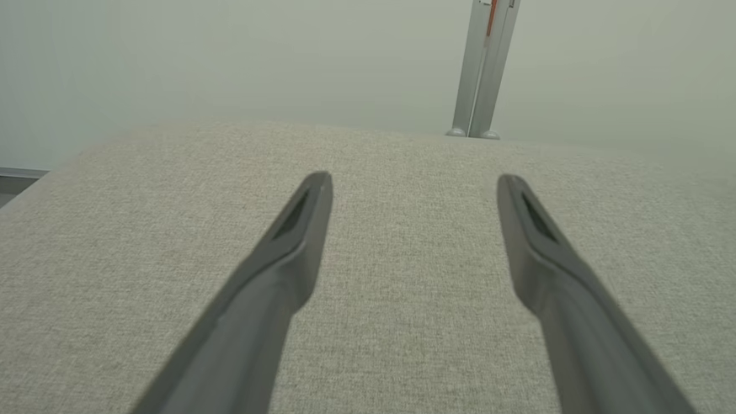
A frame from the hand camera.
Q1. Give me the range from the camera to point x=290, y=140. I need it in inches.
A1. 16.6 inches

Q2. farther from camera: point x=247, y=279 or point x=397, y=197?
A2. point x=397, y=197

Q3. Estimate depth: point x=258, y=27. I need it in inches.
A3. 26.9 inches

